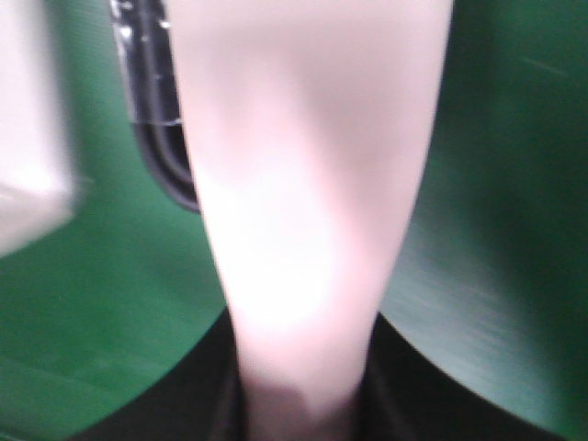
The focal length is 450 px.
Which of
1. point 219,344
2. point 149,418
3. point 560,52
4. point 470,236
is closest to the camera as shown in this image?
point 149,418

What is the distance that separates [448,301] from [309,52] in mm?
109

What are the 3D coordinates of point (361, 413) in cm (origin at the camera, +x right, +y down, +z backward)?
(1.3, 4.1, -9.0)

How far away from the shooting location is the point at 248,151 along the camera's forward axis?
3.21 inches

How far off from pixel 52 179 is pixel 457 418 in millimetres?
134

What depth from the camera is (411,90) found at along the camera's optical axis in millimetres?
82

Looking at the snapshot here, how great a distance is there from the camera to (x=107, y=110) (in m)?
0.135

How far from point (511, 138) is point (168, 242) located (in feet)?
0.362

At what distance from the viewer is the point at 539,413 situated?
0.560 ft

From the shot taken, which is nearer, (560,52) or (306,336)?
(306,336)

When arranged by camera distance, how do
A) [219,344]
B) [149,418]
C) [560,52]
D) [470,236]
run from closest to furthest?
[149,418]
[219,344]
[560,52]
[470,236]

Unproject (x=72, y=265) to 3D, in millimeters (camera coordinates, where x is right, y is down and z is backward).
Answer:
(-78, 21, -160)

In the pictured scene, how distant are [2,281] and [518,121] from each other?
0.180 m

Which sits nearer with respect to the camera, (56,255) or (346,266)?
(346,266)

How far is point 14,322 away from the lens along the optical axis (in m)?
0.175

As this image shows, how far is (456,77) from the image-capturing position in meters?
0.124

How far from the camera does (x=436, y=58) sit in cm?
8.8

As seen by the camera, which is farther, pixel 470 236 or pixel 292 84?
pixel 470 236

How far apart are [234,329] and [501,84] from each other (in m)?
0.094

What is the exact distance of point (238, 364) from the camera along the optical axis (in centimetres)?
8.9

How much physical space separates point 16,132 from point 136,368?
3.89 inches

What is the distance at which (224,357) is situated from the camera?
0.087m

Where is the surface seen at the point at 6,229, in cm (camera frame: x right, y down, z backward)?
(-9.8, 0.8, -15.5)
